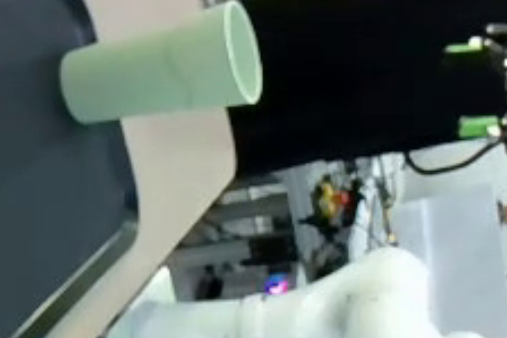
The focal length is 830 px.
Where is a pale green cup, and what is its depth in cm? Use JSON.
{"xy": [202, 62], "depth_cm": 64.2}
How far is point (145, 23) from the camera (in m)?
0.910
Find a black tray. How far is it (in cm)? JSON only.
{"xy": [14, 196], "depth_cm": 61.4}
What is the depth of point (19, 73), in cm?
63.9
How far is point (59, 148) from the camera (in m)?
0.687
